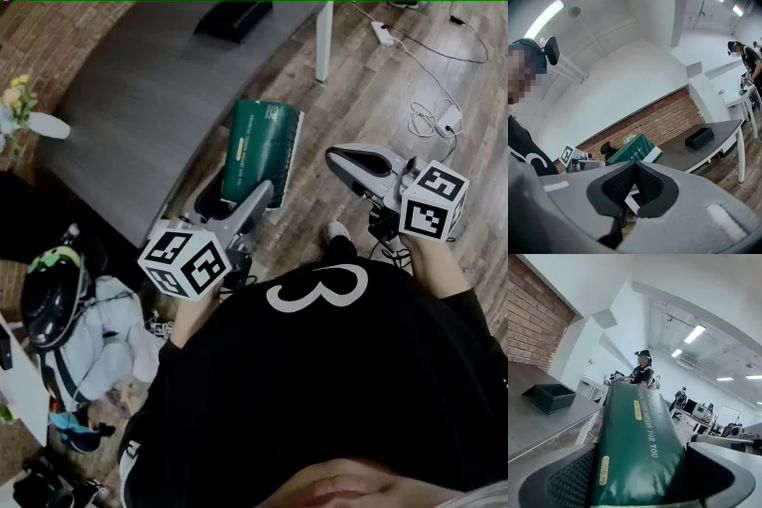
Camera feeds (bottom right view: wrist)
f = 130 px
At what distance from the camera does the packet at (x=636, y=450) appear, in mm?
94 millimetres

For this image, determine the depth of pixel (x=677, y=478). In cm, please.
8.0 centimetres

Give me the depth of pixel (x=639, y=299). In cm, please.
183.8 centimetres

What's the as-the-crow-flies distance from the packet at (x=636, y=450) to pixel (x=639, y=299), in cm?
221.4 centimetres

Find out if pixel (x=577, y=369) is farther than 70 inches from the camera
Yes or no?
no

